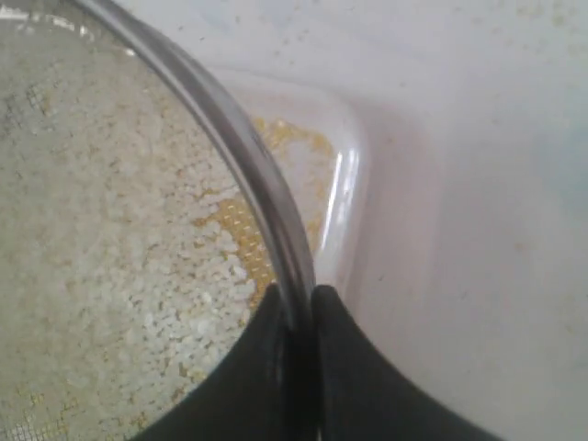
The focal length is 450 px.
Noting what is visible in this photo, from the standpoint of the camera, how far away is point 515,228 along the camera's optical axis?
0.628ft

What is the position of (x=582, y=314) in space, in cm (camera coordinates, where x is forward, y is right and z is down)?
(18.8, 11.9, 4.7)

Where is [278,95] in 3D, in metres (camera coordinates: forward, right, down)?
(0.207, -0.006, -0.048)

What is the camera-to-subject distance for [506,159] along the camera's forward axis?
19.1 centimetres

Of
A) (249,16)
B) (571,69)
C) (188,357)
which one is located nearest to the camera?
(188,357)

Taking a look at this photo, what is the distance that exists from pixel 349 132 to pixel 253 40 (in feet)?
0.206

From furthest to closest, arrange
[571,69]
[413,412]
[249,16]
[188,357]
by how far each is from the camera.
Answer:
[249,16] > [571,69] > [188,357] > [413,412]

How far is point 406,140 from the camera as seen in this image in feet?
0.653

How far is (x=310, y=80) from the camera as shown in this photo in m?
0.203

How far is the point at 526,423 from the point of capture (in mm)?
196

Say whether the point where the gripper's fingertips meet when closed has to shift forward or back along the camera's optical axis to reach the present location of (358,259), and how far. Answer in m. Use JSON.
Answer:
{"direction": "forward", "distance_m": 0.084}

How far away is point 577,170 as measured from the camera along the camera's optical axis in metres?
0.185

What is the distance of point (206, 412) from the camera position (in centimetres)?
6.6

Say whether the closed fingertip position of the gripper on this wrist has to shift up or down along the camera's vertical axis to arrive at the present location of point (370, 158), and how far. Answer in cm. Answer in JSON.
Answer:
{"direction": "up", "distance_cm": 5.2}

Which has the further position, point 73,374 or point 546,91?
point 546,91

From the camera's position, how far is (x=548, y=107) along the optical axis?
186 millimetres

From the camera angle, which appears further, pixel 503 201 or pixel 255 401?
pixel 503 201

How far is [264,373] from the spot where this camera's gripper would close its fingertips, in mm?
43

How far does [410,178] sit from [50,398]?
0.159m

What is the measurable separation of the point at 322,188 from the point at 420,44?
75 millimetres

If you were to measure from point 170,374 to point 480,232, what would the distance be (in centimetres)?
13.5

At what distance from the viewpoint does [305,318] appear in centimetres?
10.1

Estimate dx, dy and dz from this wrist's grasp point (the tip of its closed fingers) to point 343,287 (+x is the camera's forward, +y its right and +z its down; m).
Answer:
(0.086, 0.021, 0.006)

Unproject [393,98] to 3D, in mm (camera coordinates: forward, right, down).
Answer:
(199, 44, -45)

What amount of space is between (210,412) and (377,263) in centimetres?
14.8

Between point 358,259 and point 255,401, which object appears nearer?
point 255,401

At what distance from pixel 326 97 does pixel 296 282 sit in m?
0.121
